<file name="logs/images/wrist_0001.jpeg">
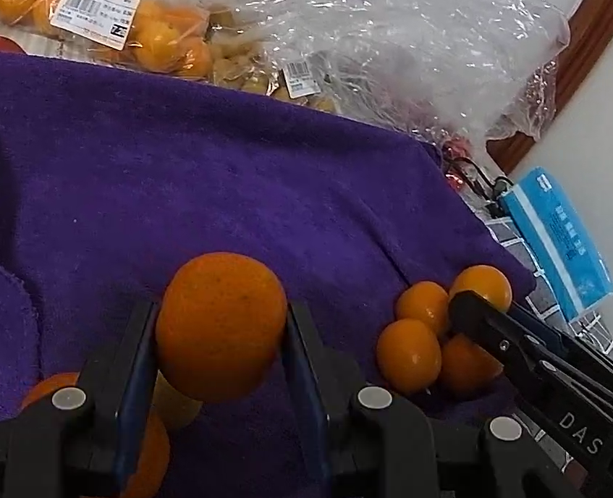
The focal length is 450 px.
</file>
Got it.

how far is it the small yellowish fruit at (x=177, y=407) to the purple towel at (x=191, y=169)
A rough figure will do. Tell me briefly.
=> Around 14 centimetres, point to point.
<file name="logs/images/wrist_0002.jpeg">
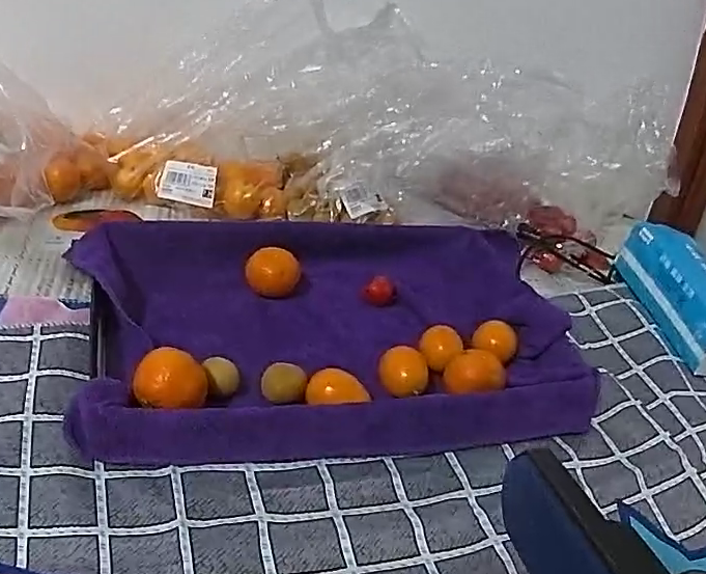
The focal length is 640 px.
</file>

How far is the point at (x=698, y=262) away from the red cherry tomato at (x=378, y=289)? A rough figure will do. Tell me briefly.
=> About 32 centimetres apart.
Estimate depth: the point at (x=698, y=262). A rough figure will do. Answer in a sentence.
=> It's roughly 55 centimetres from the lens.
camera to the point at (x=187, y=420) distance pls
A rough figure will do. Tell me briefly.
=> Close to 33 centimetres.
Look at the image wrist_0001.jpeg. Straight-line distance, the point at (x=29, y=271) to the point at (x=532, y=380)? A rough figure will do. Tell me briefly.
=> Approximately 20 centimetres.
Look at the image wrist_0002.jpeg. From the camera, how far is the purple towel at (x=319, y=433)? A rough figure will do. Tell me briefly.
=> Depth: 36 centimetres.
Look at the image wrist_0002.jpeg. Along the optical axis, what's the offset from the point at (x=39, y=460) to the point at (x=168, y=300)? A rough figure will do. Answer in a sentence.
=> My estimate is 14 centimetres.
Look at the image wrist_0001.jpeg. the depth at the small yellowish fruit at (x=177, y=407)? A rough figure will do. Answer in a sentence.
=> It's roughly 13 centimetres from the lens.
